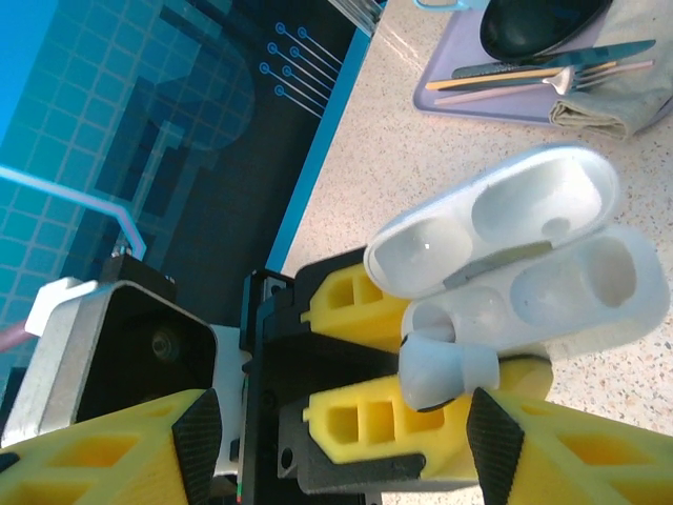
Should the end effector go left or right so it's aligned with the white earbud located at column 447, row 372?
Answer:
Right for the white earbud located at column 447, row 372.
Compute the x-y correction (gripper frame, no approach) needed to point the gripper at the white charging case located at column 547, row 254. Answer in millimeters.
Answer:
Correction is 46mm to the right and 32mm up.
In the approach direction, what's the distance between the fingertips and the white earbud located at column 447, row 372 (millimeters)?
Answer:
About 6mm along the axis.
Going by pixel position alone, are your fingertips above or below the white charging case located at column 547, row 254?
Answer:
The fingertips appear below the white charging case located at column 547, row 254 in the image.
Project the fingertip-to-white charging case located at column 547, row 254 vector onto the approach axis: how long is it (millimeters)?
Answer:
Approx. 15mm.
